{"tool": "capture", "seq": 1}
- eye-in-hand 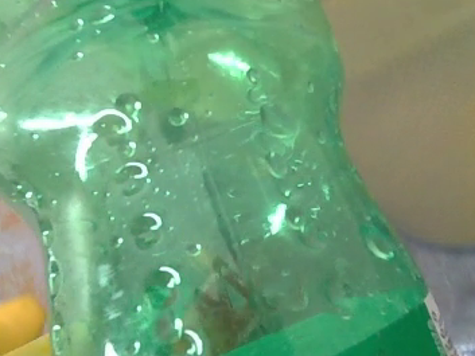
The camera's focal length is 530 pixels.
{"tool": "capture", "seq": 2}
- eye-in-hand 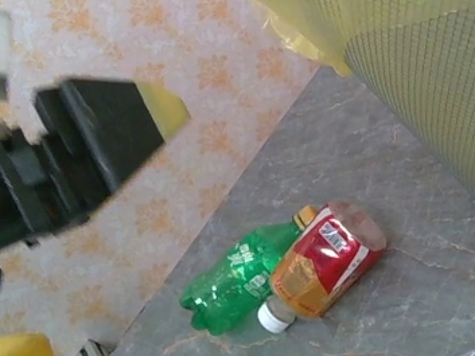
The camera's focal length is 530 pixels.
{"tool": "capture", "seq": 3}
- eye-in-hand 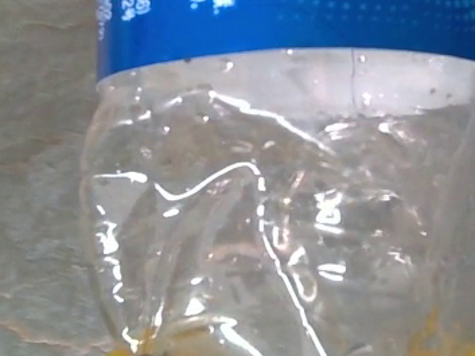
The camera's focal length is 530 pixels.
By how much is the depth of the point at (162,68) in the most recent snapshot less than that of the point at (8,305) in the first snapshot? 22.4cm.
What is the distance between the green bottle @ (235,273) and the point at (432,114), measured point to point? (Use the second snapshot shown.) About 29.0cm.
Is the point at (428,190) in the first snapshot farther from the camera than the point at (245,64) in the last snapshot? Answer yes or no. Yes.
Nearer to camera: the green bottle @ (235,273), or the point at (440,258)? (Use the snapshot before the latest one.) The point at (440,258).
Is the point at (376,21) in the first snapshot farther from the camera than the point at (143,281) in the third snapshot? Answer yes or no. Yes.
